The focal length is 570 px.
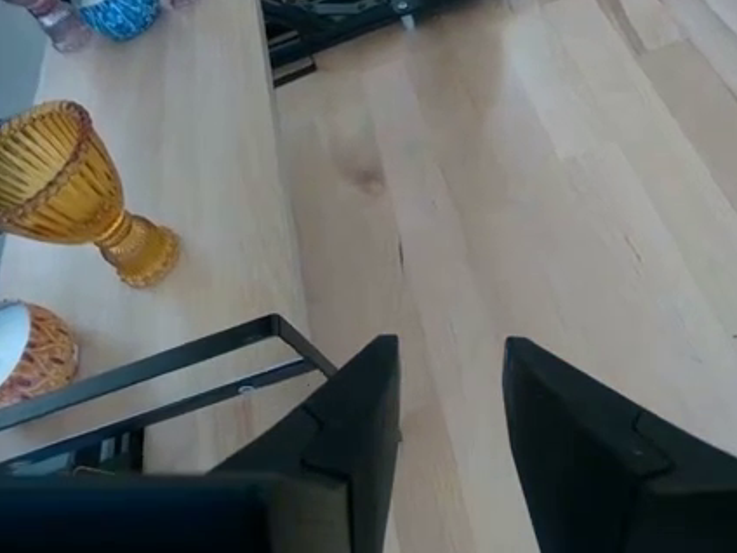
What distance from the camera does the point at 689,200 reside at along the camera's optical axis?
1.286 feet

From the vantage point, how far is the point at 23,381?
276mm

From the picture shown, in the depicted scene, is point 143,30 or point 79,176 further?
point 143,30

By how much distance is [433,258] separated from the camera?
44.1 cm

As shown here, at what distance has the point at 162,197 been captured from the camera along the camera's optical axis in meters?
0.352

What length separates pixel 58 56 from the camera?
18.96 inches

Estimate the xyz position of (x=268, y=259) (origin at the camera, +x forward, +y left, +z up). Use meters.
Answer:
(0.299, 0.052, 0.009)

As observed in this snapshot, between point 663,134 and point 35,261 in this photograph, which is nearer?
point 35,261

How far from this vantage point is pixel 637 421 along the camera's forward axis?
6.9 cm

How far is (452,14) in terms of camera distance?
57.2cm

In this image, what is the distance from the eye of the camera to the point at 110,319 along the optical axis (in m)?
0.317

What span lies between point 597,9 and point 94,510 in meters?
0.592

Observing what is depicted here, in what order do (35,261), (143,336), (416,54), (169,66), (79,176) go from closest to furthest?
1. (79,176)
2. (143,336)
3. (35,261)
4. (169,66)
5. (416,54)

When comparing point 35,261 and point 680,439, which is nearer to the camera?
point 680,439

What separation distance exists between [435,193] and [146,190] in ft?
0.736

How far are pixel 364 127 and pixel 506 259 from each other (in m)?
0.204

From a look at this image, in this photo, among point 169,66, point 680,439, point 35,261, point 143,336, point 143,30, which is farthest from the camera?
point 143,30

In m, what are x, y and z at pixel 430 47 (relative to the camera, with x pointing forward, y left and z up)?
(0.558, -0.063, 0.230)

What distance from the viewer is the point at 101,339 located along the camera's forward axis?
31.1cm

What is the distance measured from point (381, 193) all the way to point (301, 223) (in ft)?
0.249

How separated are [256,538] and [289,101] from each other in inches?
23.33

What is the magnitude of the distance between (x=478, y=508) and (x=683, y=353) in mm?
162

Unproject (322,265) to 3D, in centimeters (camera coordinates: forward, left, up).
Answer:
(47.4, 3.7, 1.0)
